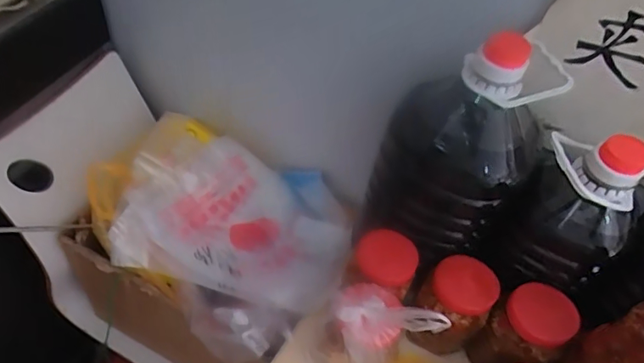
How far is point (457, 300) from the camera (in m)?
0.545
